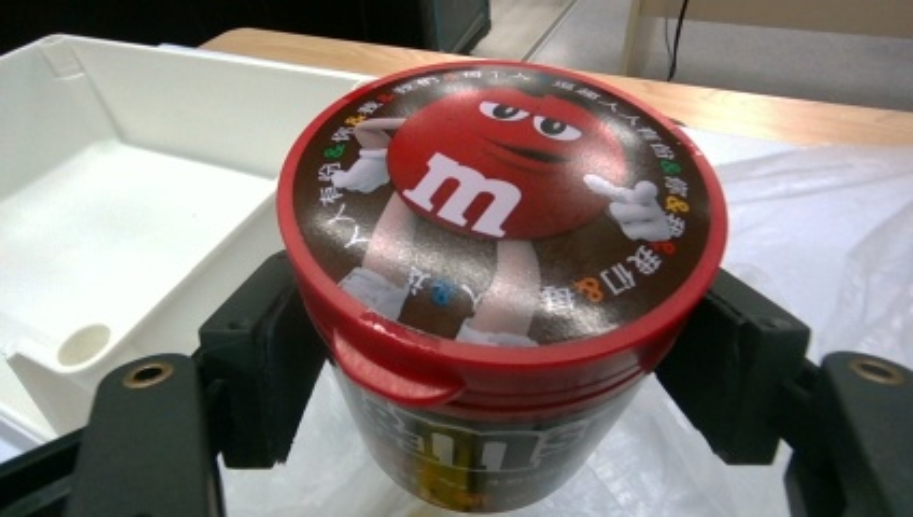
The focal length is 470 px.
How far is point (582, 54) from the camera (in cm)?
191.5
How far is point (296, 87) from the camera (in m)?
0.278
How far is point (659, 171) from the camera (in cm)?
7.7
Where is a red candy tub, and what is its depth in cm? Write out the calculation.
Location: (502, 210)
Edges: (306, 132), (637, 380)
Apparent span = sqrt((637 - 306)^2 + (380 - 132)^2) = 414 px
Actual span: about 6.6 cm
Distance = focal length * actual span / apparent span = 470 * 6.6 / 414 = 7.5 cm
